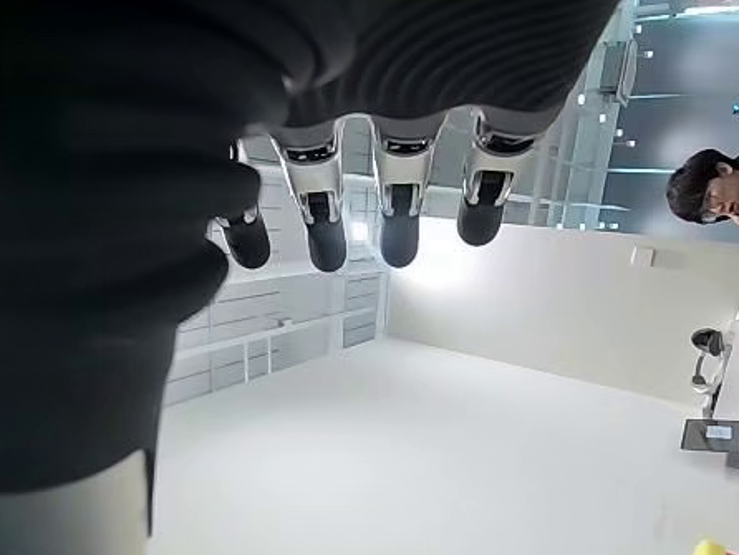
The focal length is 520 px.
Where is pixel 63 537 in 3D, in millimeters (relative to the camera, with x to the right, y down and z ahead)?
(-35, 30, 58)

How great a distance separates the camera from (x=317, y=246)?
7.80 inches

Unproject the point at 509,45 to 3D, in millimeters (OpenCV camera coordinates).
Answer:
(20, -34, 82)

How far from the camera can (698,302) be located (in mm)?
2251

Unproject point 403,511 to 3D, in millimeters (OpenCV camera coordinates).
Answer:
(97, 679, 1457)

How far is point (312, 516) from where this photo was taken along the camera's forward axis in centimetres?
143.1

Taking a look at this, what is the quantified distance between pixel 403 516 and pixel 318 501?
0.851ft

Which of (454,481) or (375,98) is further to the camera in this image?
(454,481)

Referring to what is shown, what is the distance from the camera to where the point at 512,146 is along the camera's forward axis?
13.7 cm

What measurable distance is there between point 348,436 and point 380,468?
0.877ft

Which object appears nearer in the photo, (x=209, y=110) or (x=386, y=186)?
(x=209, y=110)

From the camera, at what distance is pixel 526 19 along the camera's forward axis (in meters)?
0.077

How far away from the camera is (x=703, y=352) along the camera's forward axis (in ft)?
6.937

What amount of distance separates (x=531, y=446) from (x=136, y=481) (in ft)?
6.539

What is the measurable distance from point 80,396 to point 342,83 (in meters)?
0.059

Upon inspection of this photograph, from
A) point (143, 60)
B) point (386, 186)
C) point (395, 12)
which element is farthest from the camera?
point (386, 186)

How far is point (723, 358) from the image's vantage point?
1991 millimetres

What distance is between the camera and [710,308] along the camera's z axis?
222.1 cm

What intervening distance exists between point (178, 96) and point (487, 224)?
0.483ft

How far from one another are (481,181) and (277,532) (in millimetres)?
1413

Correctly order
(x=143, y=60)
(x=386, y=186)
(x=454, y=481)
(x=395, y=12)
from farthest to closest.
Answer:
1. (x=454, y=481)
2. (x=386, y=186)
3. (x=395, y=12)
4. (x=143, y=60)

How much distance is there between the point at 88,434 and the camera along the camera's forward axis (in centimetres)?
5.6

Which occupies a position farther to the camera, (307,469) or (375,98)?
(307,469)
